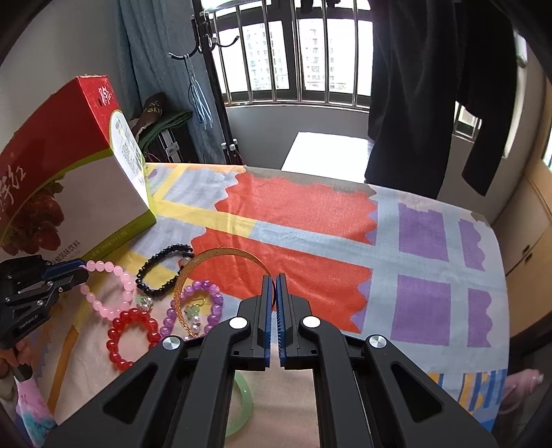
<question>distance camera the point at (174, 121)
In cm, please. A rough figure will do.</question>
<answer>Approximately 77 centimetres</answer>
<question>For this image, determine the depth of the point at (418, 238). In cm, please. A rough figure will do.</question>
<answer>Approximately 19 centimetres</answer>
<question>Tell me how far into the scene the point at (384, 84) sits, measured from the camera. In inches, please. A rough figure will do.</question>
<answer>Approximately 21 inches</answer>
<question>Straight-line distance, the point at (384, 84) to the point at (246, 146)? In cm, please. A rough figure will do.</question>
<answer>Approximately 79 centimetres</answer>
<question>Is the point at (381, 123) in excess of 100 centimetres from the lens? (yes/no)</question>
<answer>No</answer>
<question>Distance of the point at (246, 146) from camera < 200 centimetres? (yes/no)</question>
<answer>Yes</answer>
